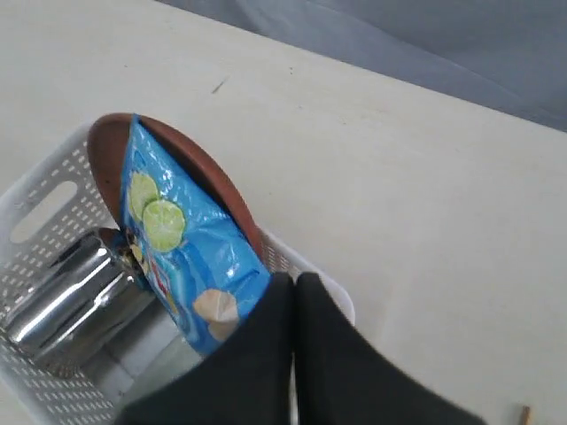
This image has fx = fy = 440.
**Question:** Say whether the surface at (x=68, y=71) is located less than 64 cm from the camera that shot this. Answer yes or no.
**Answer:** yes

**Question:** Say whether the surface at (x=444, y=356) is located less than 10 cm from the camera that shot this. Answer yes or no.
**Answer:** no

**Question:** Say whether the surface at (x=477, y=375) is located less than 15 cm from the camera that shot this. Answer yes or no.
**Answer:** no

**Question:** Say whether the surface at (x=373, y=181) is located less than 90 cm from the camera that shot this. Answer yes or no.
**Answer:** yes

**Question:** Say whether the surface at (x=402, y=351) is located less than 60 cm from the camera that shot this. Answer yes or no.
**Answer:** yes

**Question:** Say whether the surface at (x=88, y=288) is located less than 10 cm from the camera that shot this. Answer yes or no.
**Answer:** no

